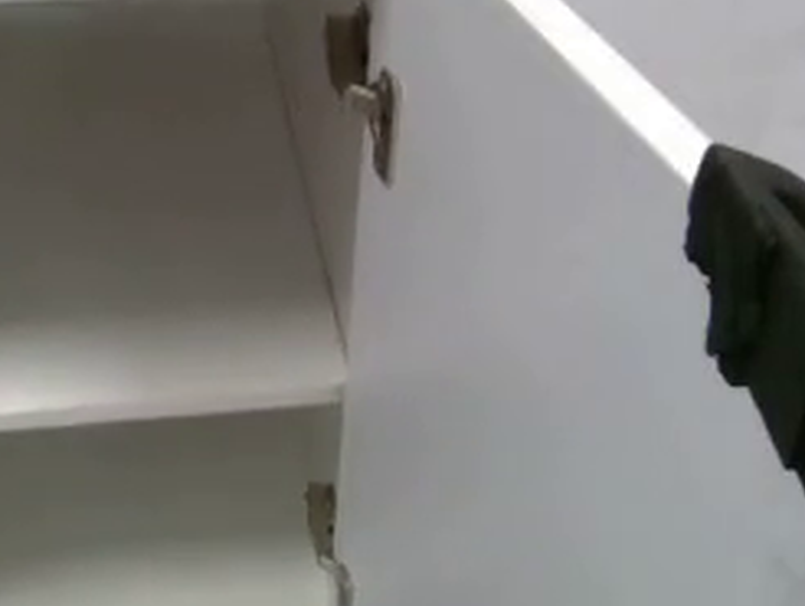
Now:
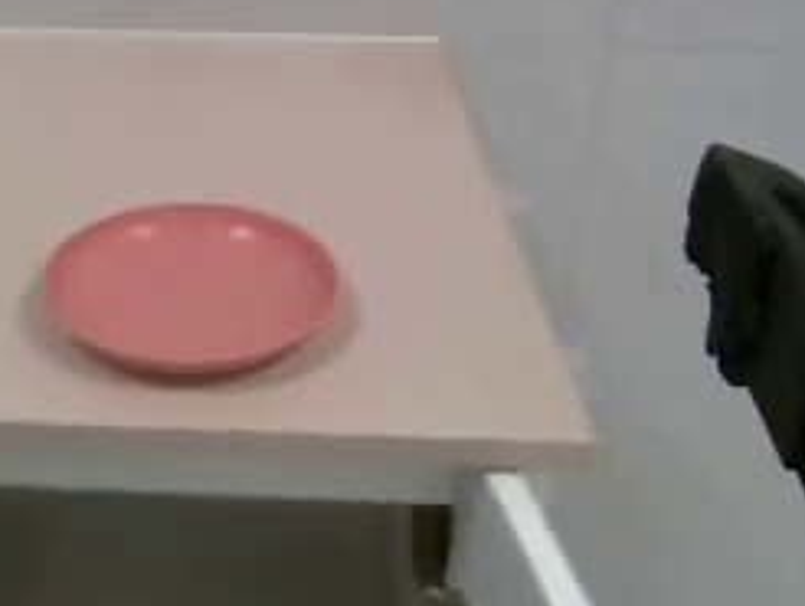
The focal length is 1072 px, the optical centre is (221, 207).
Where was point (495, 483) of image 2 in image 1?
out of view
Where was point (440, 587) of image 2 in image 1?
[362, 81]
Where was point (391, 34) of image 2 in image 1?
out of view
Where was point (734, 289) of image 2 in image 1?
on the gripper
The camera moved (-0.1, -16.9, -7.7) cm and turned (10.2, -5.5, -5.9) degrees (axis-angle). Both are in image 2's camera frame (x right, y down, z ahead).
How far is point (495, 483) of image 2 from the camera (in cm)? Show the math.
Match in image 1: out of view, so can't triangulate
Depth ~ 51.0 cm
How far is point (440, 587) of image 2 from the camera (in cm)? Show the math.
Match in image 1: (362, 81)
Lens distortion: small
With the camera's turn undone = (362, 81) rotated by (-10.2, 5.5, 5.9) degrees = (470, 293)
Disparity in y = 293 - 587 = -294 px
Pixels from centre = 293 - 207 = 86 px
Depth = (focal length * move down - pixels from centre * move ahead) / disparity = (1072 * (-16.9) - 86 * (-7.7)) / (-294) = (-18116.8 - (-662.2)) / (-294) = -17454.6 / (-294) = 59.4 cm
